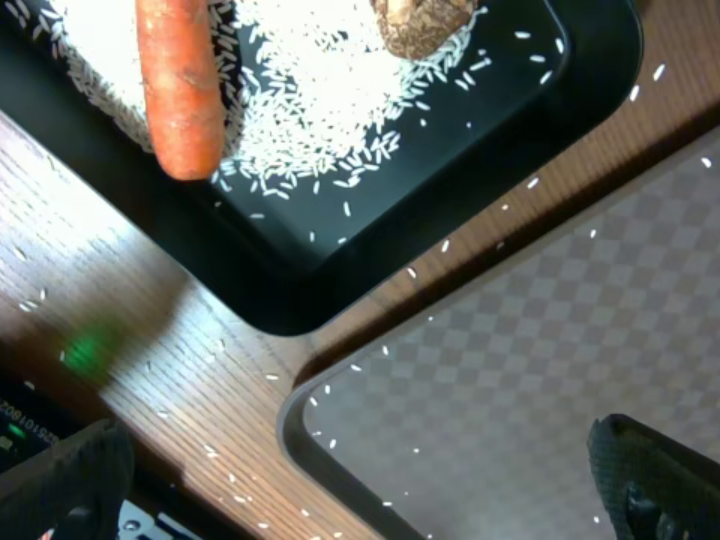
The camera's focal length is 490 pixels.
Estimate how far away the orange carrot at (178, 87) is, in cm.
17.9
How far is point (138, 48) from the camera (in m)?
0.177
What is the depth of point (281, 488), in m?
0.323
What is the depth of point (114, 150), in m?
0.202
